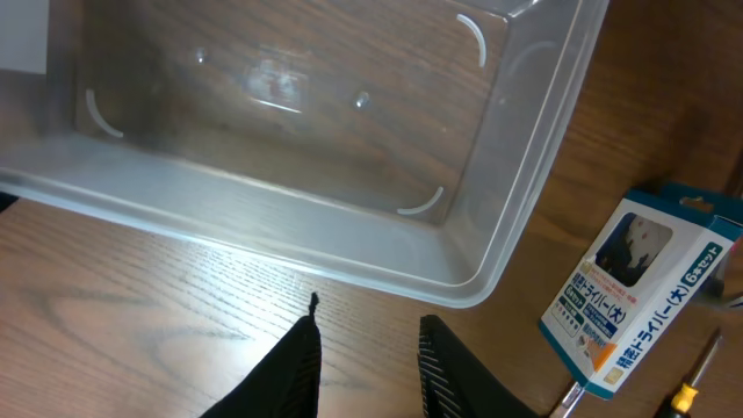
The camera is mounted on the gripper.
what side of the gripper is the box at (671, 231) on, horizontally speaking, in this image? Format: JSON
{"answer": "right"}
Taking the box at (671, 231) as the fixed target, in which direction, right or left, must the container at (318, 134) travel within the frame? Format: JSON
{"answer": "right"}
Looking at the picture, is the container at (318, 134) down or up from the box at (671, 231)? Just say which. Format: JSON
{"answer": "up"}
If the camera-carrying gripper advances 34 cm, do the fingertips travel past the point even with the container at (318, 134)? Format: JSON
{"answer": true}
